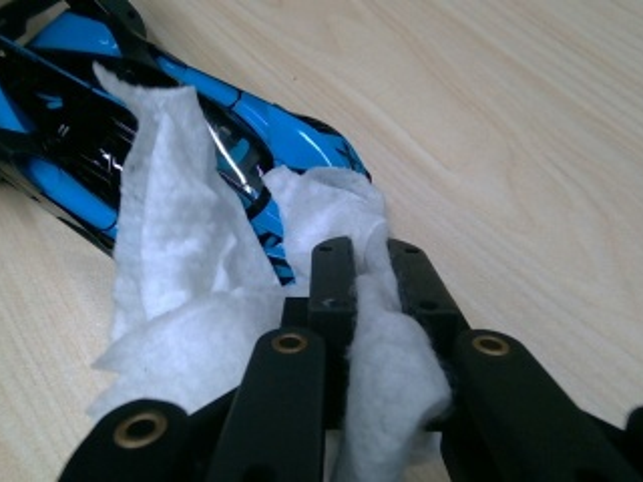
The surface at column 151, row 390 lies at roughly 91 millimetres from the camera.
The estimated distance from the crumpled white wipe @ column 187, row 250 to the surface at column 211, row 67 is 111 millimetres.
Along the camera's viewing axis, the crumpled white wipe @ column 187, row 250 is 98 millimetres out.
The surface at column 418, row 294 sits 79 millimetres from the camera.
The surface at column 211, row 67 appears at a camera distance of 180 millimetres.
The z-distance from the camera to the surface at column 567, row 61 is 176 millimetres.
